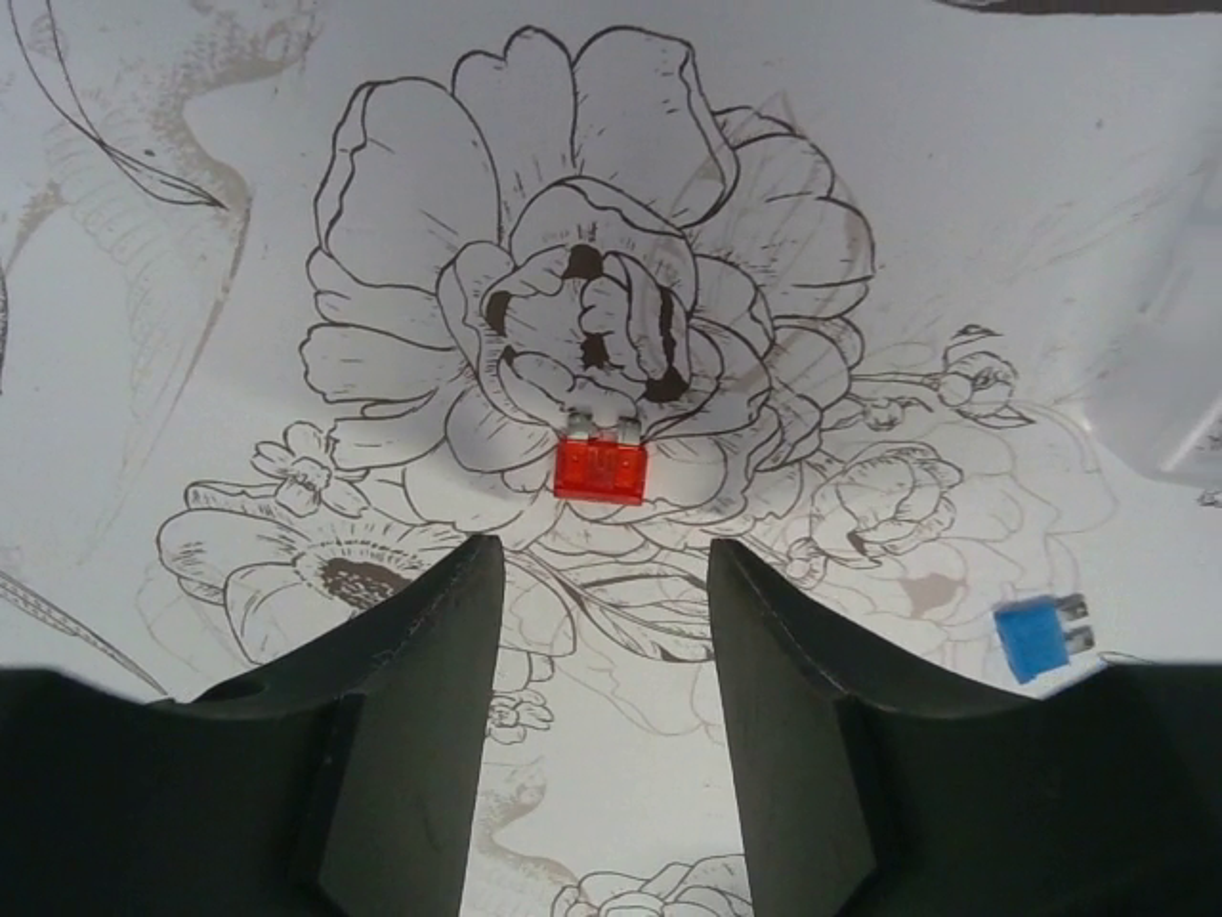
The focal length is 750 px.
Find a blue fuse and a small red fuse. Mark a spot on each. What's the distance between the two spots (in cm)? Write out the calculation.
Blue fuse: at (1041, 640), depth ~ 16.9 cm
Small red fuse: at (600, 463), depth ~ 15.3 cm
Offset across the image ~ 10.8 cm
Depth offset = 16.9 - 15.3 = 1.6 cm
Distance = sqrt(offset across the image**2 + depth offset**2) = sqrt(10.8**2 + 1.6**2) = 10.9 cm
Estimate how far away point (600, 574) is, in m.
0.17
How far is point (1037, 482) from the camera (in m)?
0.15
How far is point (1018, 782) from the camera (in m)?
0.04
